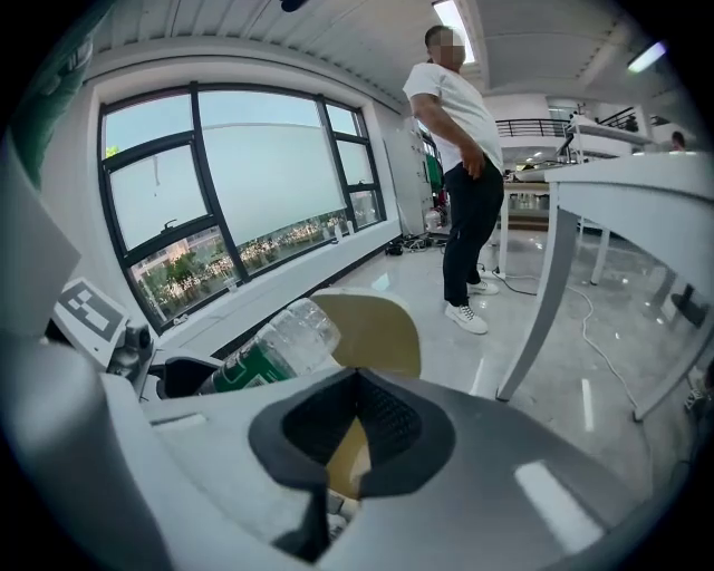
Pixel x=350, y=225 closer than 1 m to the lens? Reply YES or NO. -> NO
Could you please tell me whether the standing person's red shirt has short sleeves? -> The shirt does have short sleeves, but it is white rather than red.
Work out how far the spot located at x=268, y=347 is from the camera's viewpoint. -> about 0.13 m
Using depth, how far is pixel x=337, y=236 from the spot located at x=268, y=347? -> about 2.17 m
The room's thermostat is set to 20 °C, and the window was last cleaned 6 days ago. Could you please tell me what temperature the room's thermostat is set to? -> The room's thermostat is set to 20 °C.
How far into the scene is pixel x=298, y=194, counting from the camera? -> about 1.79 m
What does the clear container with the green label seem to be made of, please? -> Clear plastic.
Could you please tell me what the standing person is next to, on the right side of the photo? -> A white table.
